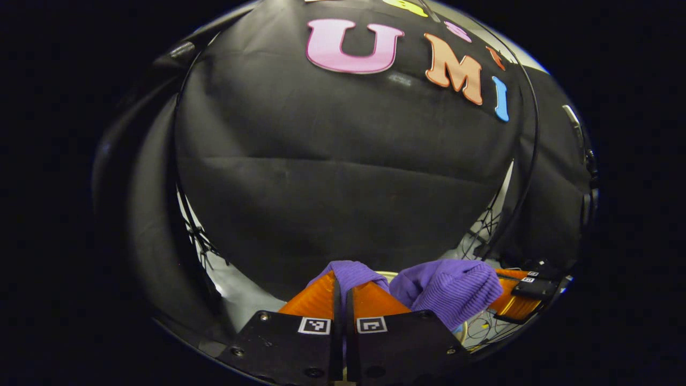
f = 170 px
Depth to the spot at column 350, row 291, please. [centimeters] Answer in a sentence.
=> The spot at column 350, row 291 appears at a camera distance of 10.7 centimeters.
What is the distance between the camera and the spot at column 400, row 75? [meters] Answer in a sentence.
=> The range from the camera to the spot at column 400, row 75 is 0.352 meters.
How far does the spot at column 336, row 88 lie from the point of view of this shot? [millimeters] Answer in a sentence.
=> Seen from the camera, the spot at column 336, row 88 lies at a depth of 350 millimeters.
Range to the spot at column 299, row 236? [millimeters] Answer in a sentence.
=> The range from the camera to the spot at column 299, row 236 is 488 millimeters.
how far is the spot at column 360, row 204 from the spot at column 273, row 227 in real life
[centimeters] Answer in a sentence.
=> Measured point to point, the spot at column 273, row 227 and the spot at column 360, row 204 are 26.6 centimeters apart.
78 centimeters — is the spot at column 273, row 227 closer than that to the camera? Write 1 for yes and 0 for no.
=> 1
